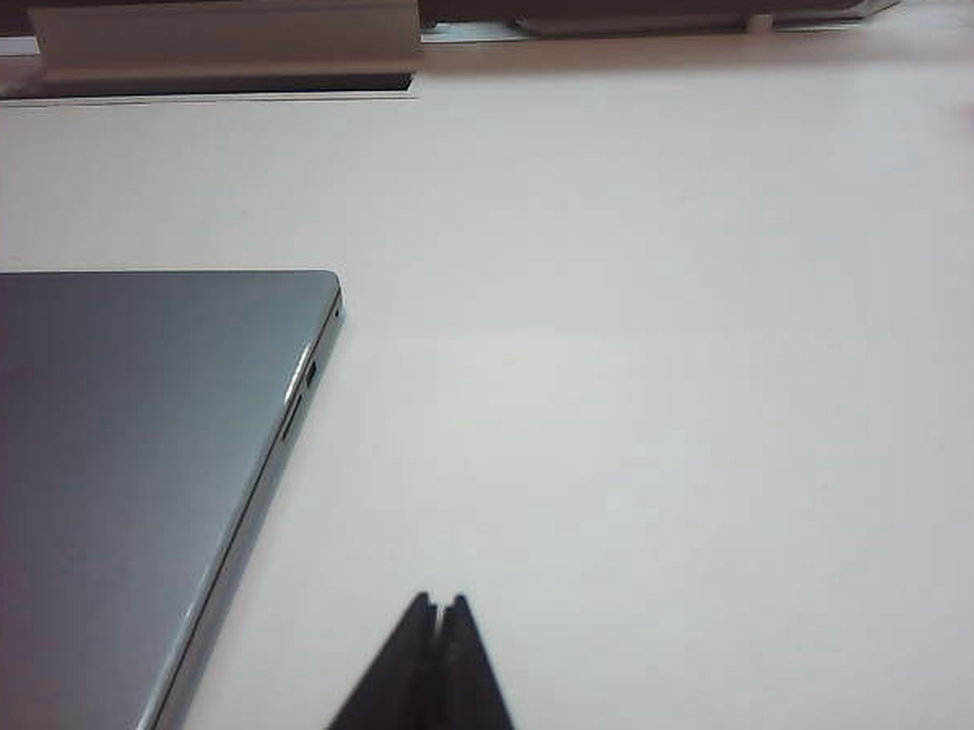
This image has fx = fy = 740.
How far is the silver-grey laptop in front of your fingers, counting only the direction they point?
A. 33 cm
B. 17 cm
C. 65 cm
B. 17 cm
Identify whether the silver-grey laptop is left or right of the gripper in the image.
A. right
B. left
B. left
